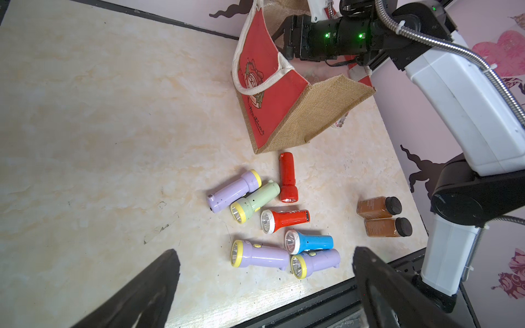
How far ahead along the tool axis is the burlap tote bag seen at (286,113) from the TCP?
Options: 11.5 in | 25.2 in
11.5 in
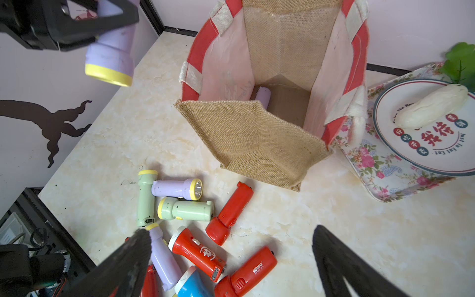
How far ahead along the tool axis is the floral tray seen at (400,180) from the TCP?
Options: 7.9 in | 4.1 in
7.9 in
